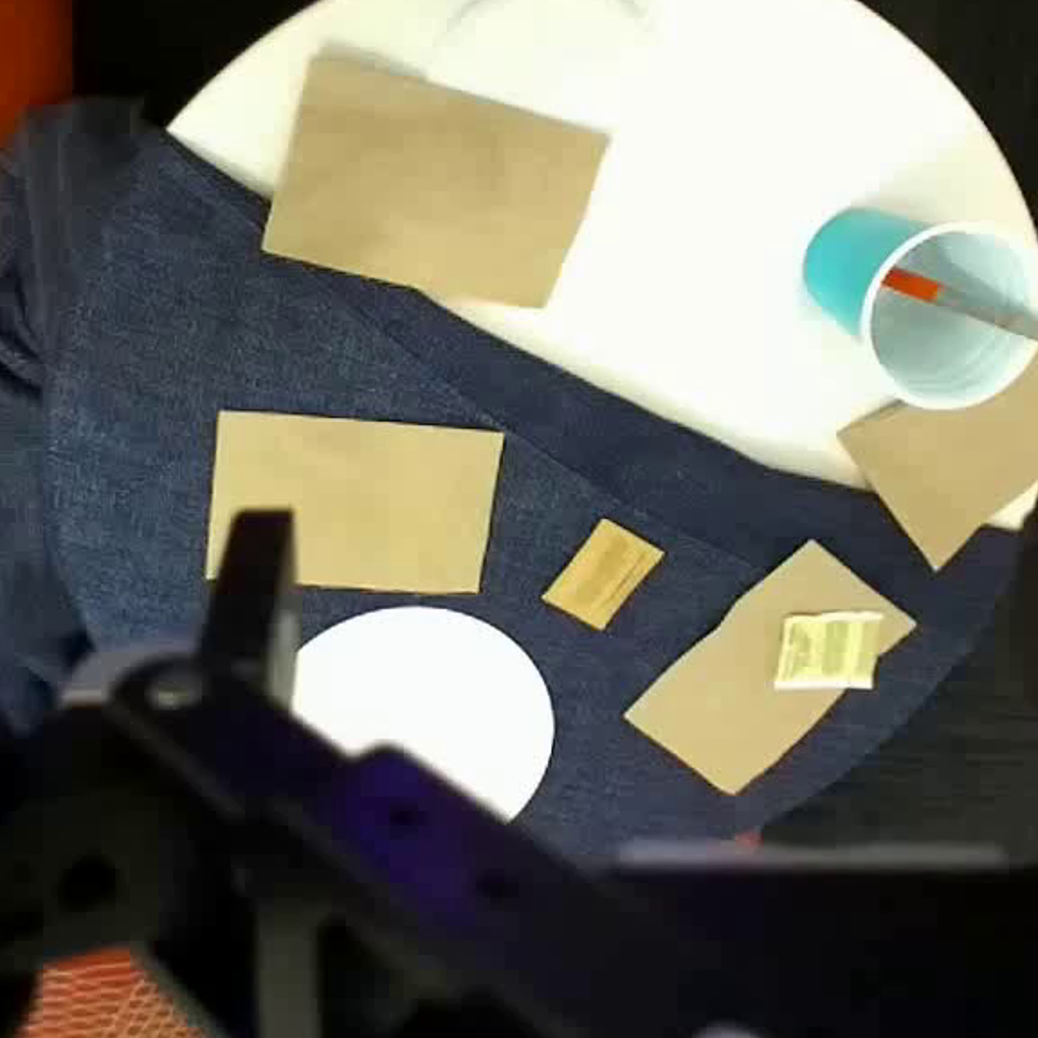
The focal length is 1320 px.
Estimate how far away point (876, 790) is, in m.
1.837
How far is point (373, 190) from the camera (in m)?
0.706
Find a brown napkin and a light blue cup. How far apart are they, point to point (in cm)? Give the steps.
Brown napkin: pixel (433, 188), depth ≈ 70.9 cm
Light blue cup: pixel (954, 359), depth ≈ 68.4 cm
Gap in the image plane ≈ 28.4 cm
Depth gap = 70.9 − 68.4 = 2.5 cm
Straight-line distance = √(gap in the image plane² + depth gap²) = √(28.4² + 2.5²) = 28.5 cm
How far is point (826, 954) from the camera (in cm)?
8.7
